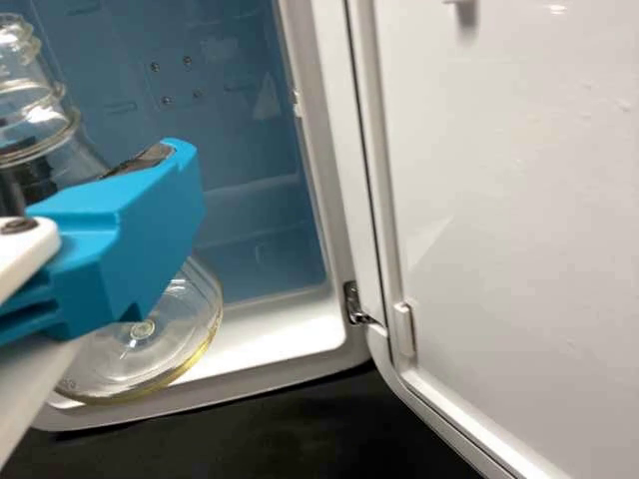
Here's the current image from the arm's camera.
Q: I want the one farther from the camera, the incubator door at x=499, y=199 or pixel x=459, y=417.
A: pixel x=459, y=417
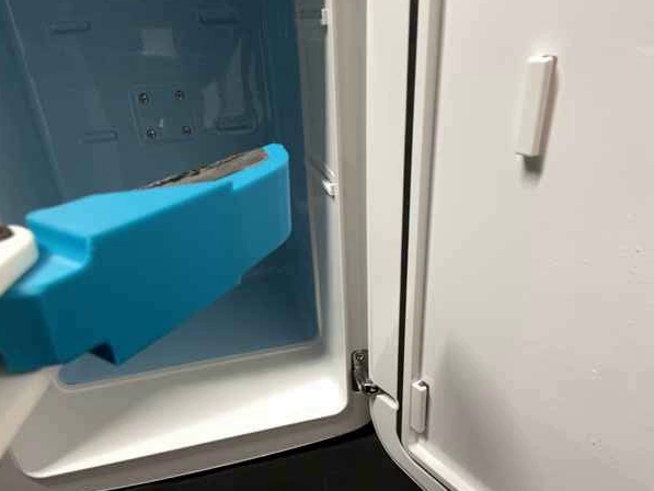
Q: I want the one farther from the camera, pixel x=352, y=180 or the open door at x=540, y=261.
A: pixel x=352, y=180
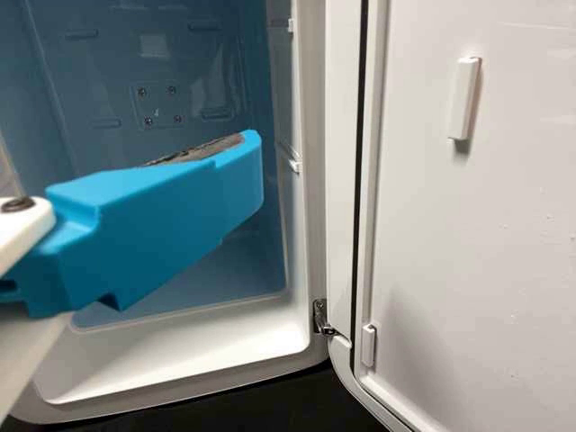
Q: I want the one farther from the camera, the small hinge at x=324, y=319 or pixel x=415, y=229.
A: the small hinge at x=324, y=319
